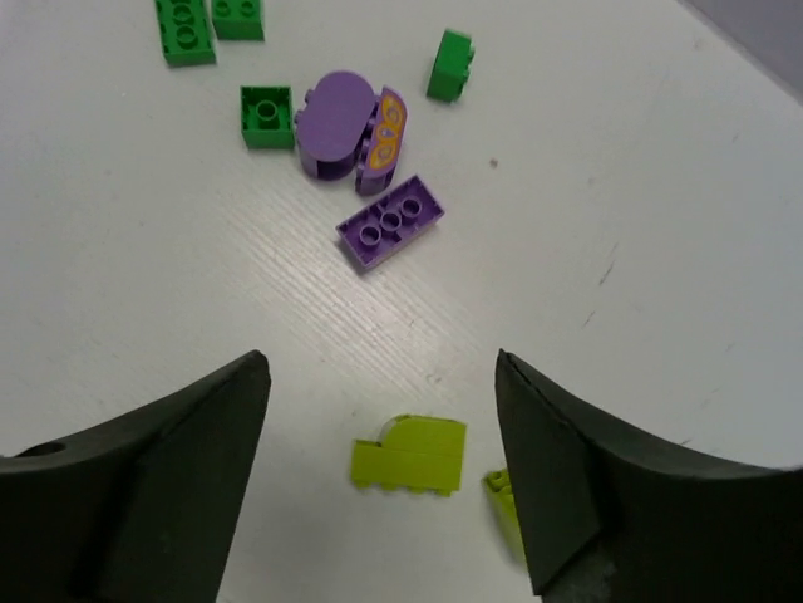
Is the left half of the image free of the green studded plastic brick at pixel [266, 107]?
no
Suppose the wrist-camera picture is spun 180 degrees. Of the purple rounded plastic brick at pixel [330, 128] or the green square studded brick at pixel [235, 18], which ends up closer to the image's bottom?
the green square studded brick
